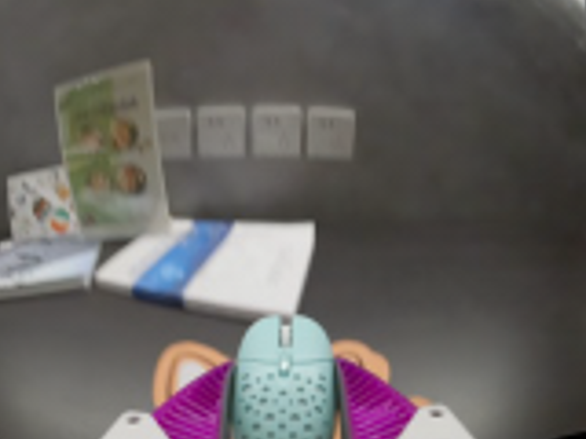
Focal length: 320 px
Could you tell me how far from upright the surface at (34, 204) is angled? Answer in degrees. 18
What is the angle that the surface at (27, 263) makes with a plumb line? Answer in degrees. 89
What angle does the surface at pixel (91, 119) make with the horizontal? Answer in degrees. 89
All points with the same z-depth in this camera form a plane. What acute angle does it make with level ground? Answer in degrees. 68
